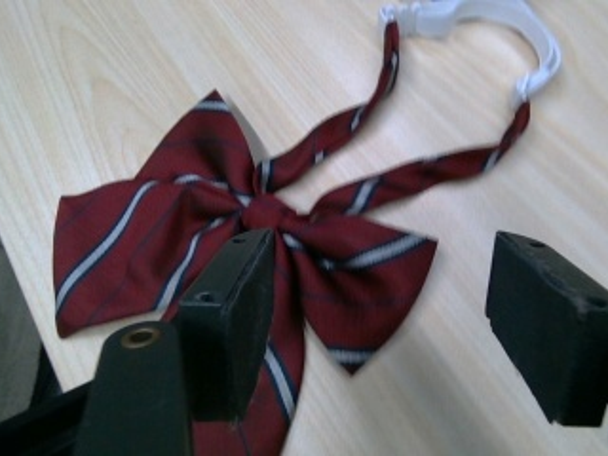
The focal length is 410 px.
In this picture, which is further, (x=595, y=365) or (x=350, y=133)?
(x=350, y=133)

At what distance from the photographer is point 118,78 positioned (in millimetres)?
213

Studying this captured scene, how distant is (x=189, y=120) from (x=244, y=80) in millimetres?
35

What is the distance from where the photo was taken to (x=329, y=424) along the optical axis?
0.481 feet

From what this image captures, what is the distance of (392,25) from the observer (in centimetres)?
19.1

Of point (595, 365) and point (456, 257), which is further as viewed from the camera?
point (456, 257)

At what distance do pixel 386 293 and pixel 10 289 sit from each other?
23.2 cm

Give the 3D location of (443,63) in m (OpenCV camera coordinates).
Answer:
(0.065, -0.077, 0.188)

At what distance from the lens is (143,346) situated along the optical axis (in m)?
0.065

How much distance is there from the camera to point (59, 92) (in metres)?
0.216

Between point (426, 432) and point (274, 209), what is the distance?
97mm

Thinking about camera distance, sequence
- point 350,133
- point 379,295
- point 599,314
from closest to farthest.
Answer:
point 599,314 < point 379,295 < point 350,133

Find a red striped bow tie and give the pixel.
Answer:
(225, 236)

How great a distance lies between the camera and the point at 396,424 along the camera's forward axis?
0.143 metres

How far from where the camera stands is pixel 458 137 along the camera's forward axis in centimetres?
17.5

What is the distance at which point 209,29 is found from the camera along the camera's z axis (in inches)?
8.46

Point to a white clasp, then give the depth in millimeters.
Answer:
(500,23), 190 millimeters

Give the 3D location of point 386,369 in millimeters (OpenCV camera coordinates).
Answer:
(31, 52, 149)
